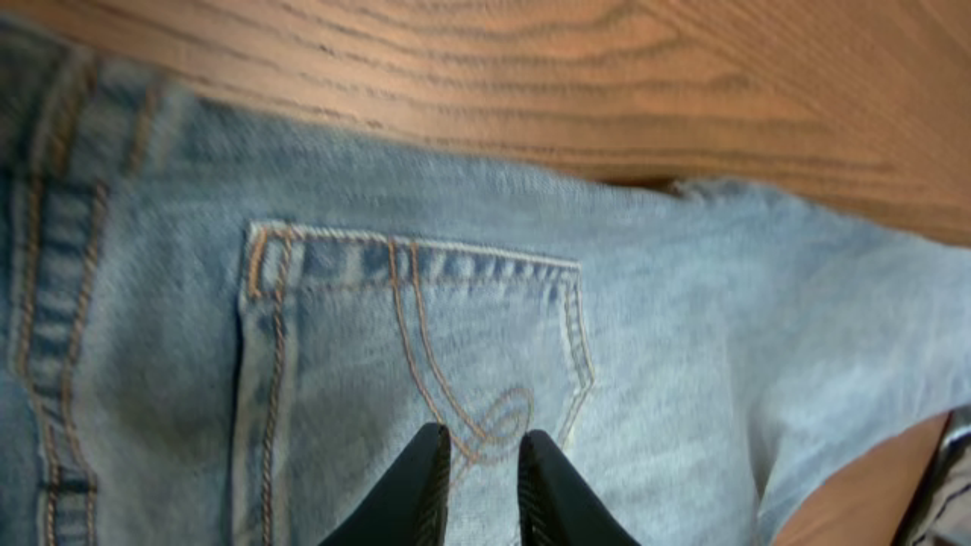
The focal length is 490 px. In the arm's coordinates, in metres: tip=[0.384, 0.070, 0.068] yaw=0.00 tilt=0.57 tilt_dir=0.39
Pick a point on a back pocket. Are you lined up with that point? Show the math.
Back pocket: pixel (410, 332)
Where the gripper would land: (363, 327)
Gap right in the picture ≈ 0.016 m
Gap up in the picture ≈ -0.005 m
Picture right, in the arm's axes = (cos(yaw), sin(yaw)) = (cos(0.00), sin(0.00)) = (1.000, 0.000)
Picture up, in the arm's axes = (-sin(yaw), cos(yaw)) = (0.000, 1.000)
Move = gap right * picture right + gap up * picture up = 0.016 * (1.000, 0.000) + (-0.005) * (0.000, 1.000) = (0.016, -0.005) m
Target = tip + move = (0.384, 0.070) + (0.016, -0.005) = (0.400, 0.065) m
Distance to move = sqrt(0.016^2 + (-0.005)^2) = 0.017 m
Lined up (within 0.02 m)? 0.017 < 0.02, so yes
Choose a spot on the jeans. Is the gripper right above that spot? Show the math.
Jeans: pixel (295, 288)
Where the gripper would land: (363, 327)
Gap right in the picture ≈ -0.019 m
Gap up in the picture ≈ 0.016 m
Picture right, in the arm's axes = (cos(yaw), sin(yaw)) = (cos(0.00), sin(0.00)) = (1.000, 0.000)
Picture up, in the arm's axes = (-sin(yaw), cos(yaw)) = (0.000, 1.000)
Move = gap right * picture right + gap up * picture up = -0.019 * (1.000, 0.000) + 0.016 * (0.000, 1.000) = (-0.019, 0.016) m
Target = tip + move = (0.384, 0.070) + (-0.019, 0.016) = (0.365, 0.086) m
Distance to move = sqrt((-0.019)^2 + 0.016^2) = 0.025 m
Lined up (within 0.02 m)? 0.025 >= 0.02, so no
